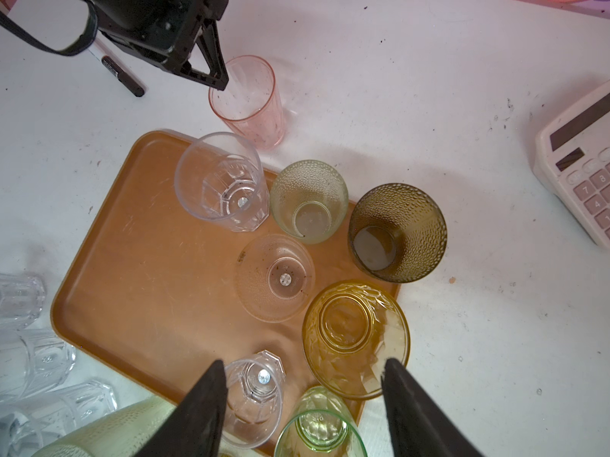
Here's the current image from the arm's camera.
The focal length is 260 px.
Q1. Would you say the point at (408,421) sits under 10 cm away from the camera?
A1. Yes

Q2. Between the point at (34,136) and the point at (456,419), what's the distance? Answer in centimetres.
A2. 65.1 cm

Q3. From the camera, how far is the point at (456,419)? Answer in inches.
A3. 10.4 in

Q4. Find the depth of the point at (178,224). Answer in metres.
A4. 0.324 m

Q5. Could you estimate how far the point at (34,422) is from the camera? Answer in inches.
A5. 8.4 in

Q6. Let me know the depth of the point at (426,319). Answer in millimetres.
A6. 285 mm

